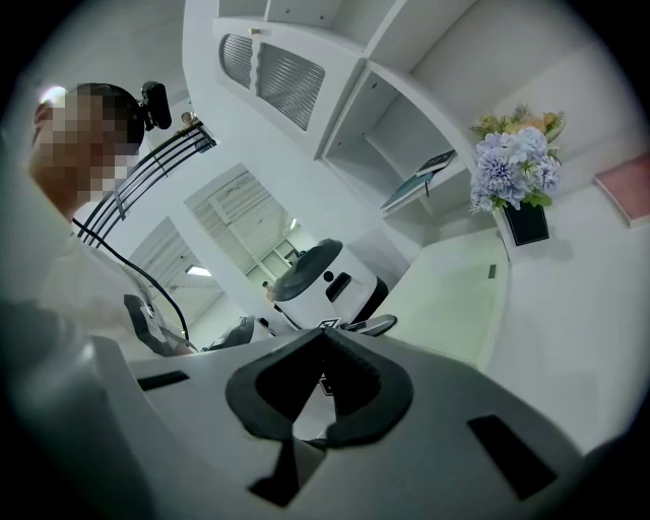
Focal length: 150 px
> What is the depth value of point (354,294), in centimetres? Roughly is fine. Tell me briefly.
From the lens, point (354,294) is about 78 cm away.
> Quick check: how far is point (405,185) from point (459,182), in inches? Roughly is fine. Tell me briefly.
The distance from point (405,185) to point (459,182) is 9 in.
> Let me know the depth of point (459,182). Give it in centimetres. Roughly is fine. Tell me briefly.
Measured from the camera, point (459,182) is 37 cm away.
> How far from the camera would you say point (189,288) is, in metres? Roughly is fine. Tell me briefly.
Point (189,288) sits 2.89 m from the camera.
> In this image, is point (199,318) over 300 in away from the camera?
Nope.
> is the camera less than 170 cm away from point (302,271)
Yep.
